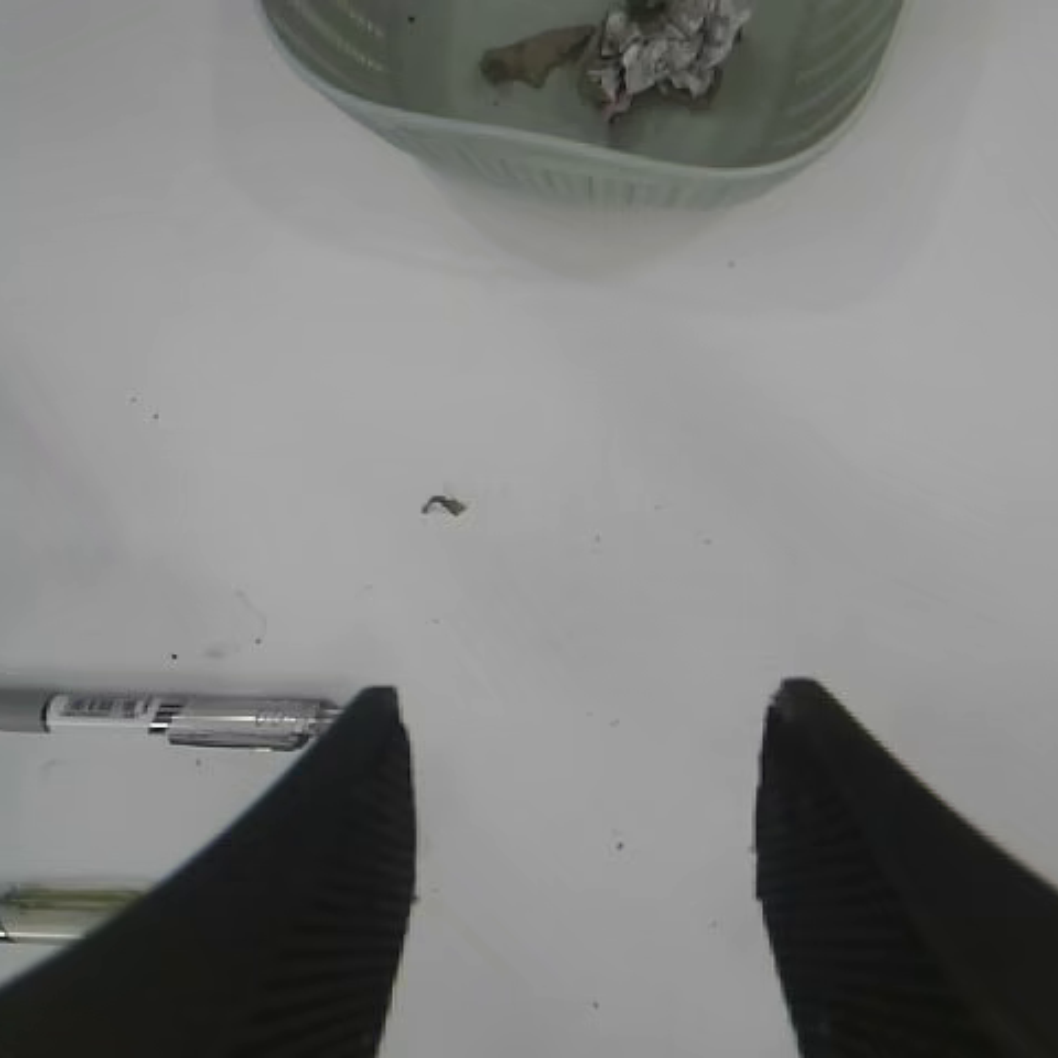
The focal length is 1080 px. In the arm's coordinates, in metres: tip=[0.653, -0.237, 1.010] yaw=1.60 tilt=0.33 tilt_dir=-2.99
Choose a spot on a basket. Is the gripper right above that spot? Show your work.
Basket: pixel (395, 60)
Going straight down, the gripper lands at: (592, 500)
Error right in the image ≈ -0.060 m
Error up in the image ≈ 0.136 m
Image right, in the arm's axes = (cos(yaw), sin(yaw)) = (cos(1.60), sin(1.60)) = (-0.029, 1.000)
Image up, in the arm's axes = (-sin(yaw), cos(yaw)) = (-1.000, -0.029)
Move = error right * image right + error up * image up = -0.060 * (-0.029, 1.000) + 0.136 * (-1.000, -0.029) = (-0.134, -0.064) m
New position = tip + move = (0.653, -0.237) + (-0.134, -0.064) = (0.519, -0.301) m
Distance to move = sqrt((-0.134)^2 + (-0.064)^2) = 0.148 m
Lined up (within 0.02 m)? 0.148 >= 0.02, so no
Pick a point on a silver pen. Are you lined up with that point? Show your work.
Silver pen: pixel (179, 717)
Going straight down, the gripper lands at: (592, 500)
Error right in the image ≈ -0.127 m
Error up in the image ≈ -0.065 m
Image right, in the arm's axes = (cos(yaw), sin(yaw)) = (cos(1.60), sin(1.60)) = (-0.029, 1.000)
Image up, in the arm's axes = (-sin(yaw), cos(yaw)) = (-1.000, -0.029)
Move = error right * image right + error up * image up = -0.127 * (-0.029, 1.000) + (-0.065) * (-1.000, -0.029) = (0.069, -0.125) m
New position = tip + move = (0.653, -0.237) + (0.069, -0.125) = (0.722, -0.362) m
Distance to move = sqrt(0.069^2 + (-0.125)^2) = 0.143 m
Lined up (within 0.02 m)? 0.143 >= 0.02, so no
